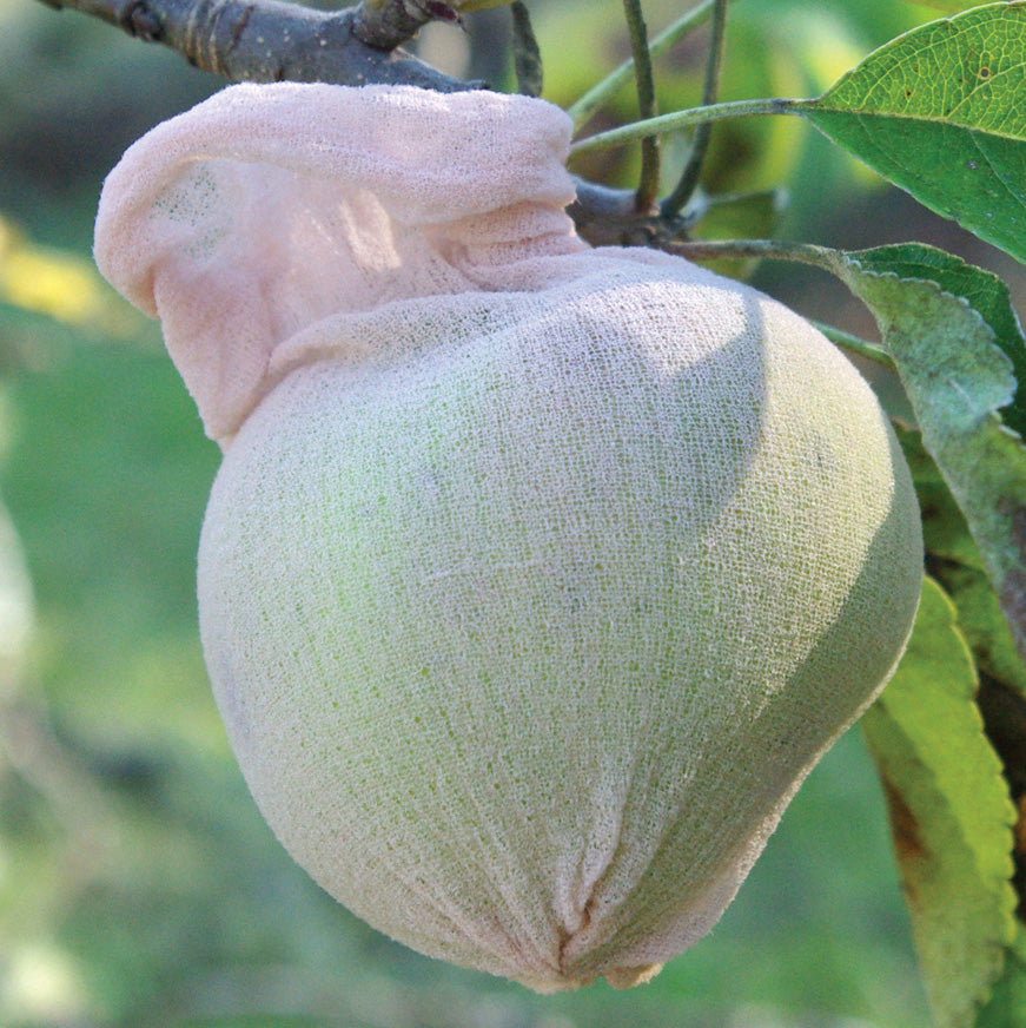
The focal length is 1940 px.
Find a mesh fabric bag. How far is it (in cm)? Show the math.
Location: (507, 522)
Edge pixels: (266, 91), (719, 911)
Span in pixels = sqrt((719 - 266)**2 + (911 - 91)**2) = 937 px
Actual span ~ 9.8 cm
Distance = focal length * actual span / span in pixels = 1940 * 9.8 / 937 = 20.3 cm
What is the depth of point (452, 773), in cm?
19.7
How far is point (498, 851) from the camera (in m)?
0.20
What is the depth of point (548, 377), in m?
0.20
